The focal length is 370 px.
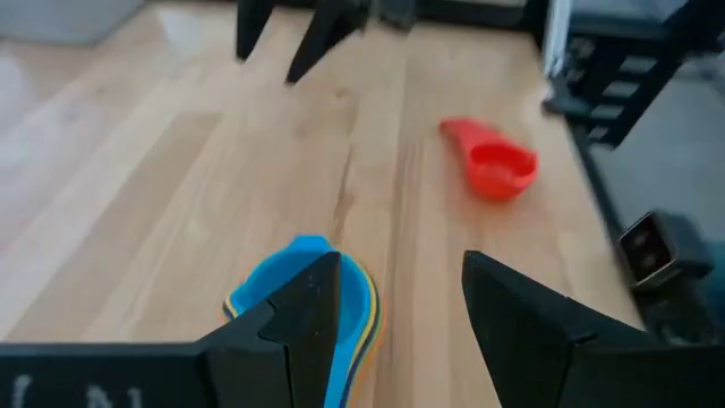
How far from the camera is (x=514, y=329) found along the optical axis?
0.243ft

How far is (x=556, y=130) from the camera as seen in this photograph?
0.40 metres

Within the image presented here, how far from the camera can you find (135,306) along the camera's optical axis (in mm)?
244

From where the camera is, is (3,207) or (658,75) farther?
(658,75)

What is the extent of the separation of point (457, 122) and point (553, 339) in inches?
13.42

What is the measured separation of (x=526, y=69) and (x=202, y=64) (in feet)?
1.38

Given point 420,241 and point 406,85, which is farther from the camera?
point 406,85

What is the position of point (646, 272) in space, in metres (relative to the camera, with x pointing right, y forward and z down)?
(0.200, 0.259, 0.046)

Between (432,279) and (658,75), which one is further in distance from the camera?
(658,75)

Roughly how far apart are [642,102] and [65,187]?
78.5 centimetres

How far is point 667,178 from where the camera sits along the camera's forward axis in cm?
141.4

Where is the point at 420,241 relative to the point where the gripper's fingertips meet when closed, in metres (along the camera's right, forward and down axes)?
(0.034, 0.183, 0.008)

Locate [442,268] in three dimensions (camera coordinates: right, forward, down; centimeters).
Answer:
(5.8, 27.9, 4.6)

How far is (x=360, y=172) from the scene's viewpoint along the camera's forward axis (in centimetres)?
34.1

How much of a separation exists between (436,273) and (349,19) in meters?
0.20

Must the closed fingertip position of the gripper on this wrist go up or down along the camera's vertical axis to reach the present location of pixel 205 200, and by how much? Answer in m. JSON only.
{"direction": "up", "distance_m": 0.025}

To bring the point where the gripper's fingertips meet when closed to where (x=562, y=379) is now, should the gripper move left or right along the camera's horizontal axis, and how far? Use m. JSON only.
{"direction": "right", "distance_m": 0.022}

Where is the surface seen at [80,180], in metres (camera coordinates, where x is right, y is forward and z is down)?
(-0.246, 0.314, -0.023)

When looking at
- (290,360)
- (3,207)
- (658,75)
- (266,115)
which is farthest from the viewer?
(658,75)

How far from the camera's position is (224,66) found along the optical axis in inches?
17.66

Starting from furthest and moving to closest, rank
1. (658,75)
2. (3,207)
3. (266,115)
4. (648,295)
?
(658,75)
(266,115)
(3,207)
(648,295)

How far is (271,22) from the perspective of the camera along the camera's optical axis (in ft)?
1.75

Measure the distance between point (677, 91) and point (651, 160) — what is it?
0.72m

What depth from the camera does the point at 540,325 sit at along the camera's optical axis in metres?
0.07

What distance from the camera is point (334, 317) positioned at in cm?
9.8

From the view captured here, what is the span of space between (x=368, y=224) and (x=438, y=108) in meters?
0.19

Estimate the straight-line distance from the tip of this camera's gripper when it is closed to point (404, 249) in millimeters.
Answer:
179
